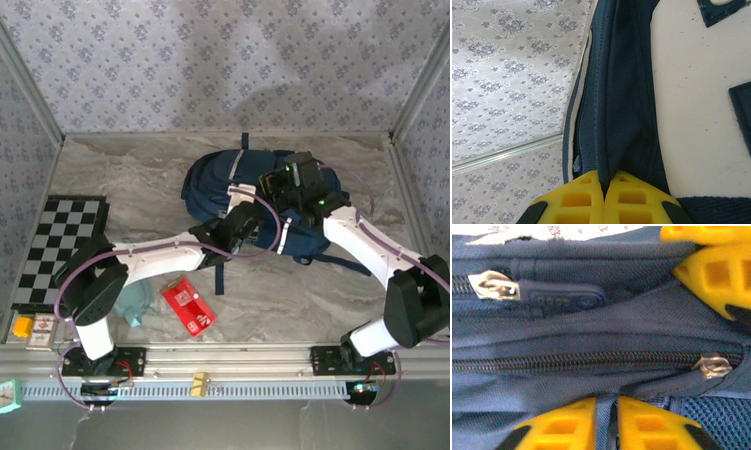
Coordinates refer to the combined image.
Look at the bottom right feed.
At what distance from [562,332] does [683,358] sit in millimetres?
54

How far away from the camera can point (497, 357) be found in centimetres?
7.5

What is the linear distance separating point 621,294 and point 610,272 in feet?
0.04

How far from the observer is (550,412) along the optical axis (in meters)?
0.07

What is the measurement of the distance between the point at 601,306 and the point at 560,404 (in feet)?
0.15

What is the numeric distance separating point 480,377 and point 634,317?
0.230 feet

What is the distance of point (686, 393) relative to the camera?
0.09m

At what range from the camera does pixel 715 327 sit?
0.262ft

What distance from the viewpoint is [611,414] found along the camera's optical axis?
0.09m

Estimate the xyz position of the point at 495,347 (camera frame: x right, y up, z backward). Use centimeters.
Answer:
(-4.3, -0.4, -7.5)

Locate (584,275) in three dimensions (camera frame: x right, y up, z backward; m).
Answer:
(-0.006, 0.023, -0.068)

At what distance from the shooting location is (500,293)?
0.07m

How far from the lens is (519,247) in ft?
0.22

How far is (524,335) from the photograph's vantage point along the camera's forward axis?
74mm
